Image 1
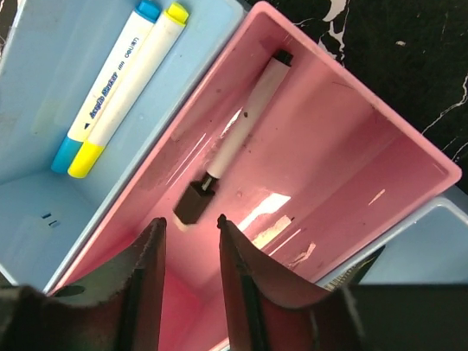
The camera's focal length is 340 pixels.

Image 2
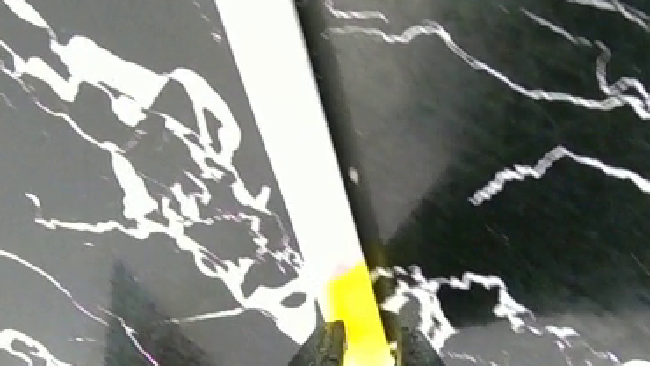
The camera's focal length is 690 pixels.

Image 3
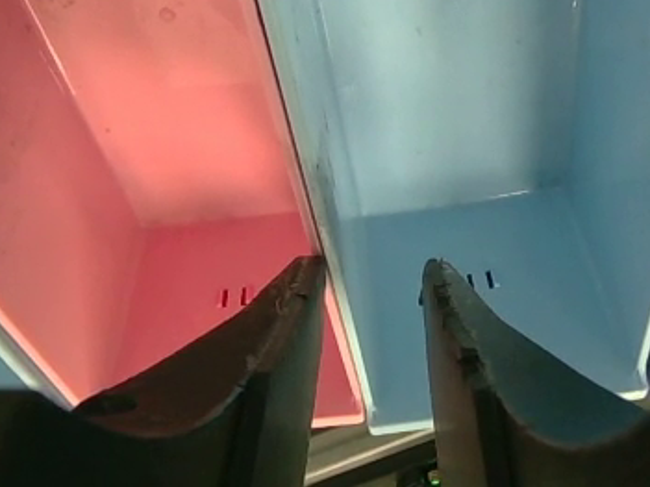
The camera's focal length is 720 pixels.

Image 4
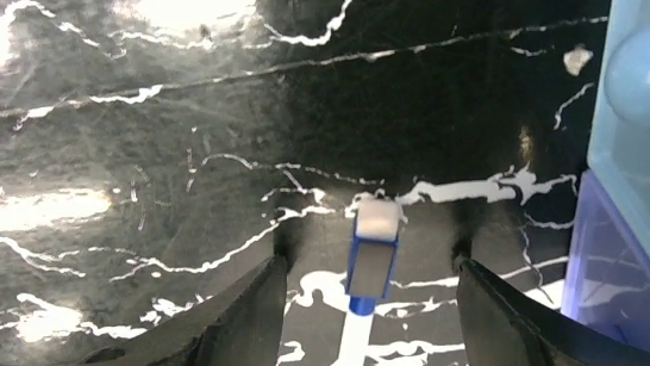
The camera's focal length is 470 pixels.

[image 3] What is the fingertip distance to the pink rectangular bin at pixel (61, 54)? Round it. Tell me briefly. That's about 0.10 metres.
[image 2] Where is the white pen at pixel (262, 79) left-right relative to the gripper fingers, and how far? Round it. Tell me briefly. 0.02 metres left, approximately.
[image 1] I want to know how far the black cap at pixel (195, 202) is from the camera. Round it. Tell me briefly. The camera is 0.19 metres from the black cap at pixel (195, 202).
